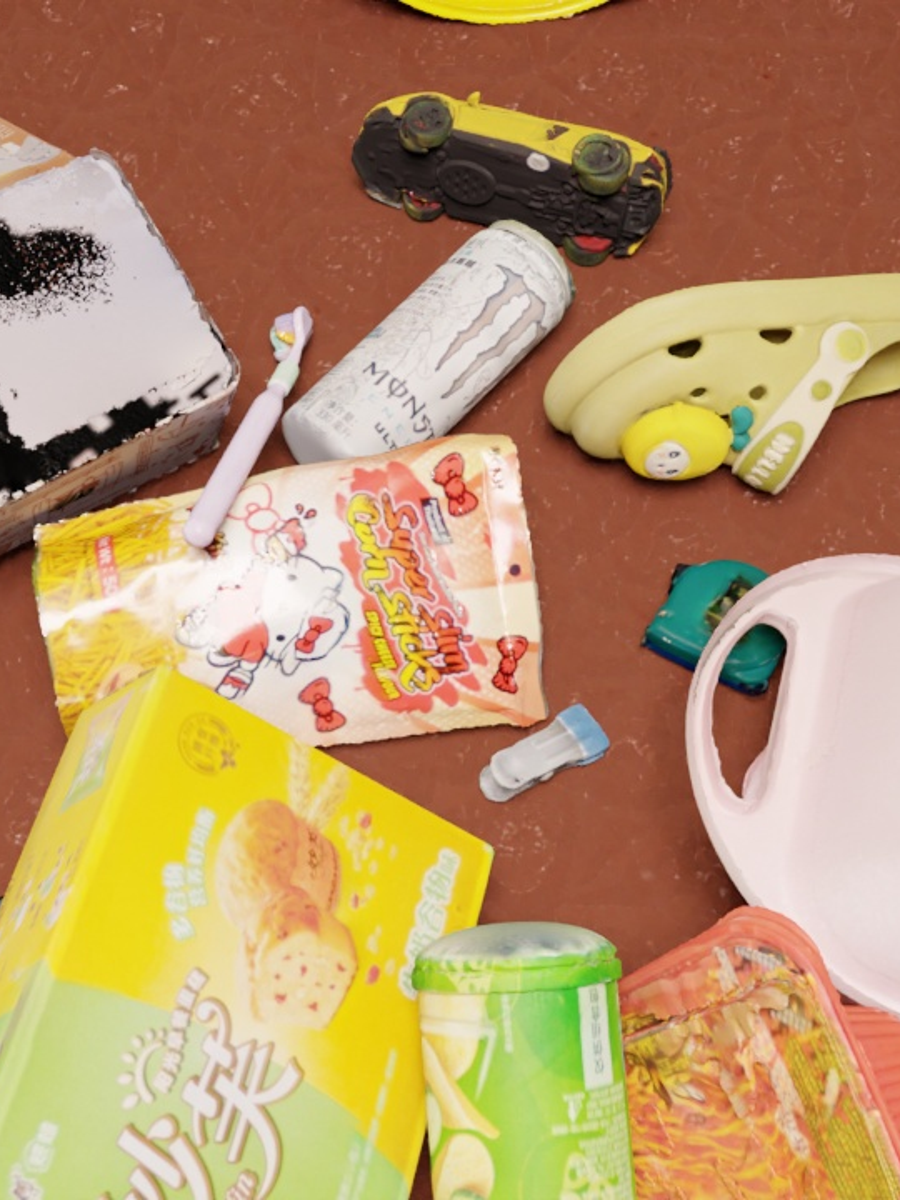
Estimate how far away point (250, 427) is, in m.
0.656
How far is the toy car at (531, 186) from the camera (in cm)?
74.3
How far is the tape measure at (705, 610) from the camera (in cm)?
66.2
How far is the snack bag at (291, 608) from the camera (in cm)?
64.9
